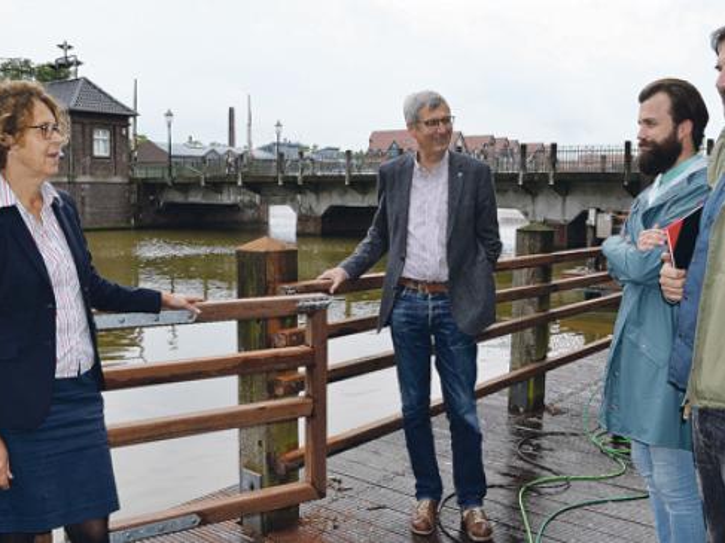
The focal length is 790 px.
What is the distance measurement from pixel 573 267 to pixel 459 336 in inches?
905

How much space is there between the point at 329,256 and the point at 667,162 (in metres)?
27.6

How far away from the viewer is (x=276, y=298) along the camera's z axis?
11.0ft

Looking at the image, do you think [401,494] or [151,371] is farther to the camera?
[401,494]

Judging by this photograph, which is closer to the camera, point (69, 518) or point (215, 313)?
point (69, 518)

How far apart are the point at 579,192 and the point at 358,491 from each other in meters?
25.4

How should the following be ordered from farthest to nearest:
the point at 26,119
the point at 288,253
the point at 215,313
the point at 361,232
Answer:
the point at 361,232, the point at 288,253, the point at 215,313, the point at 26,119

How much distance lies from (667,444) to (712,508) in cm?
35

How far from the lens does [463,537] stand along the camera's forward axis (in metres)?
3.60

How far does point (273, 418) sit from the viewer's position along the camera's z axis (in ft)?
11.2

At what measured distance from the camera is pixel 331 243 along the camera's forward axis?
36559mm

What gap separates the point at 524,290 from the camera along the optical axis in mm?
5436

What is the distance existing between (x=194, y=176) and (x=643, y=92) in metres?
42.6

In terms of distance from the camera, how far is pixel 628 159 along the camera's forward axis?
25225 millimetres

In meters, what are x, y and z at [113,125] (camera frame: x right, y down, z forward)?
(-13.89, -8.16, 44.45)

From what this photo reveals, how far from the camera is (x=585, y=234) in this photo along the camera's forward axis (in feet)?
116

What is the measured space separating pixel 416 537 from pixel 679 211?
6.43ft

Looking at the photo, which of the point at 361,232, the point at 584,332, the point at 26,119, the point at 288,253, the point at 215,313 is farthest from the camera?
the point at 361,232

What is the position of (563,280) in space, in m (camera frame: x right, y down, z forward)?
(1.52, 0.07, 5.97)

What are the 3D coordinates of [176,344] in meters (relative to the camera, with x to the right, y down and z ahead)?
(-3.11, 1.22, 13.30)

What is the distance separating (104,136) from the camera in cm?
4420

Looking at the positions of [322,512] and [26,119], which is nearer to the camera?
[26,119]

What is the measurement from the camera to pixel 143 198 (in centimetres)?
4574
